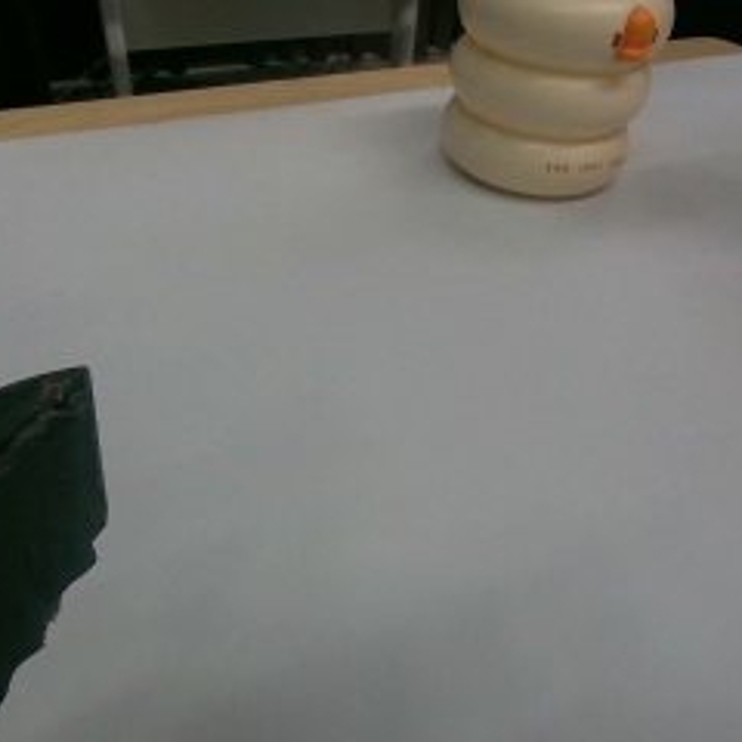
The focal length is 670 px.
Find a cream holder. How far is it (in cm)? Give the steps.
Location: (554, 94)
Endpoints: (449, 100), (644, 100)
Size in the image = 644 - 449 = 195 px
True size ≈ 9.7 cm
Distance = focal length * true size / size in the image = 670 * 9.7 / 195 = 33.3 cm
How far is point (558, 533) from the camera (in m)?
0.200
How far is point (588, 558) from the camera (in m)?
0.194
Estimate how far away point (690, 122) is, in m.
0.450
